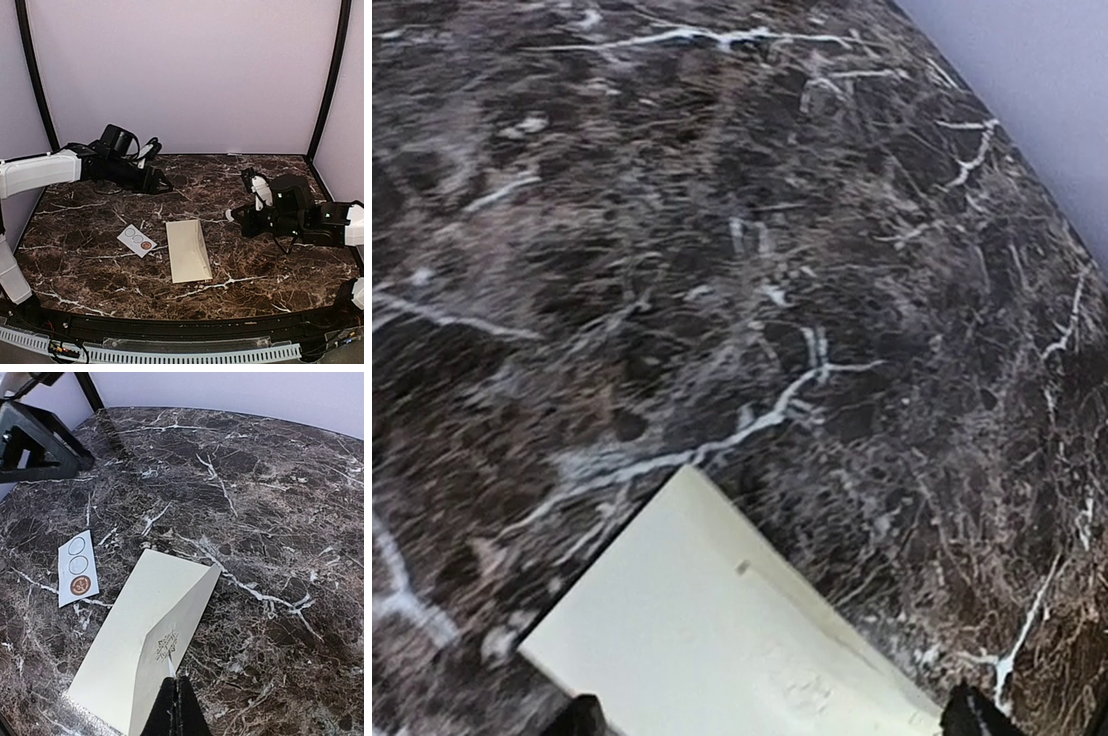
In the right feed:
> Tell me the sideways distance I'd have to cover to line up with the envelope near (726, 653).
Left by 1.9 cm.
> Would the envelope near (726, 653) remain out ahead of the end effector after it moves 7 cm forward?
Yes.
